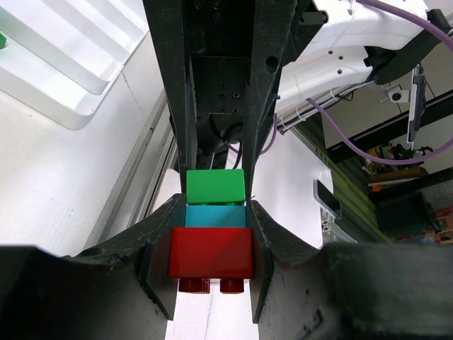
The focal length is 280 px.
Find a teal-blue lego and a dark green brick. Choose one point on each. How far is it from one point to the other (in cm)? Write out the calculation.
Teal-blue lego: pixel (225, 216), depth ≈ 14.3 cm
Dark green brick: pixel (209, 187), depth ≈ 15.1 cm
Offset across the image ≈ 1.7 cm
Depth offset = 15.1 − 14.3 = 0.8 cm
Straight-line distance = √(offset across the image² + depth offset²) = √(1.7² + 0.8²) = 1.9 cm
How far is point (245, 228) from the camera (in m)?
0.111
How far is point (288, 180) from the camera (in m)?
0.776
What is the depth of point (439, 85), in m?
2.978
